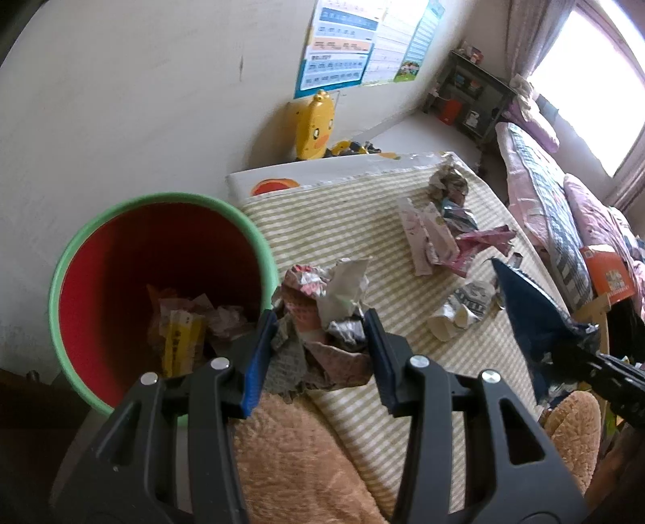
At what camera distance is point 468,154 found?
169.6cm

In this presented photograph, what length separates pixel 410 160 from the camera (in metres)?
0.434

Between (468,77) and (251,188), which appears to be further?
(468,77)

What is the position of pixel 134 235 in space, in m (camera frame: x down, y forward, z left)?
(-0.022, 0.243, 0.230)

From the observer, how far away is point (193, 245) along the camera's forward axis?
286mm

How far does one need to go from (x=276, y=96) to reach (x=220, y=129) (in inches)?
7.07

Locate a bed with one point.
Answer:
(556, 201)

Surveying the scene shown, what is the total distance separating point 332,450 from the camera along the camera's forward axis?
156 mm

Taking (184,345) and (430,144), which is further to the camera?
(430,144)

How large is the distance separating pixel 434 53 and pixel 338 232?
1.820 meters

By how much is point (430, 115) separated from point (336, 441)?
8.475ft

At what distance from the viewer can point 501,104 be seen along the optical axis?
162.8cm

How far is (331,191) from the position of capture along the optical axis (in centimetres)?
32.9

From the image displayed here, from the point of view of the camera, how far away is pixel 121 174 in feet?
1.059

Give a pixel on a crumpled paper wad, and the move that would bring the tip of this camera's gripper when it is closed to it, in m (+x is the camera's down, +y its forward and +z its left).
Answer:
[326, 315], offset (-0.010, -0.035, -0.002)

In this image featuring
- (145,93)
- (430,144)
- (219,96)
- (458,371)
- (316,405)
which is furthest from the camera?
(430,144)

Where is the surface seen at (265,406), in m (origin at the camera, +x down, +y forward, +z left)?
(0.129, 0.176, 0.046)

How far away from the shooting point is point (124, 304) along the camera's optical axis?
0.264 metres

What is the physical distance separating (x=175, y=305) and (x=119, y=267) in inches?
4.14
